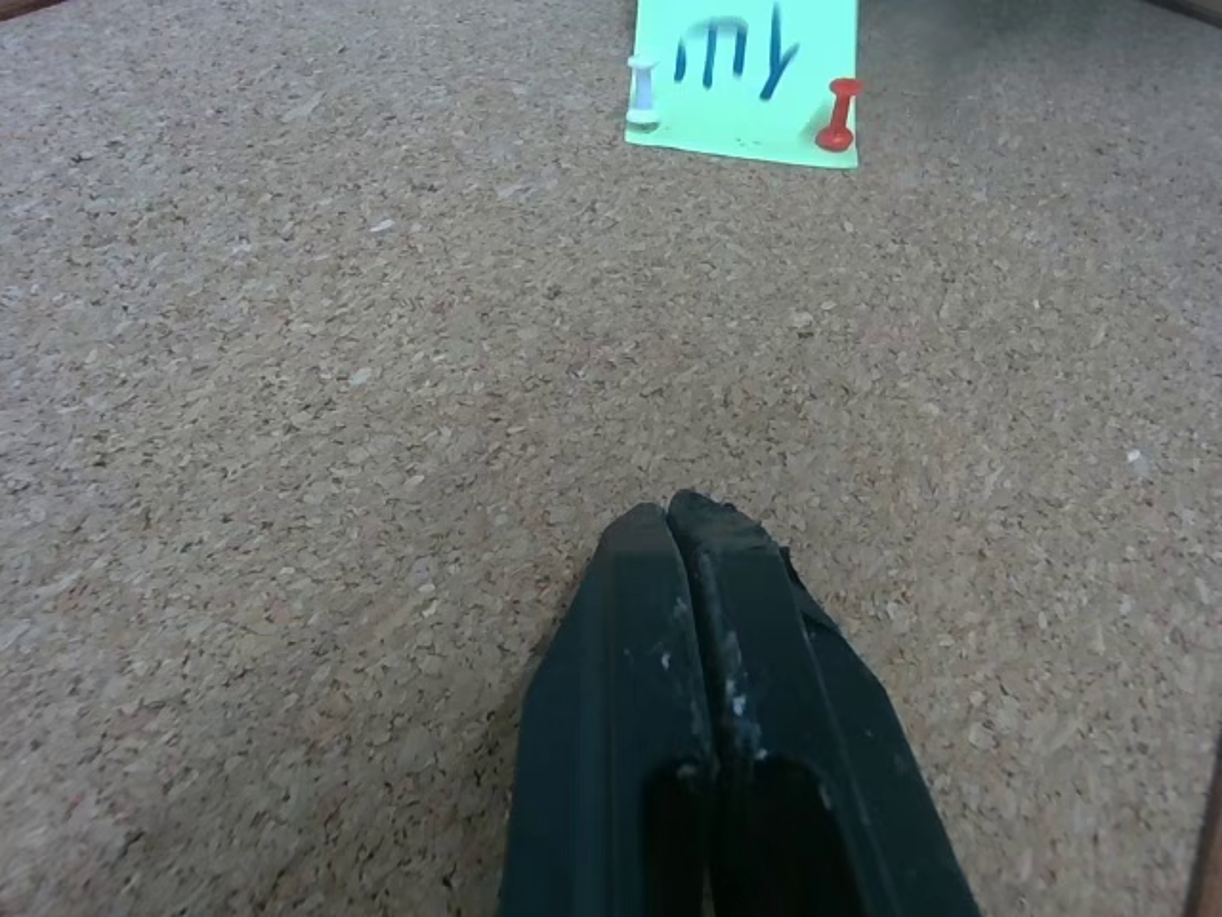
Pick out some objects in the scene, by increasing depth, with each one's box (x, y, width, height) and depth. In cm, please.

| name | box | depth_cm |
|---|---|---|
| cork board | [0, 0, 1222, 917] | 12.1 |
| white push pin | [626, 55, 35, 73] | 15.9 |
| red push pin | [815, 78, 48, 75] | 16.3 |
| green sticky note | [626, 0, 231, 168] | 17.5 |

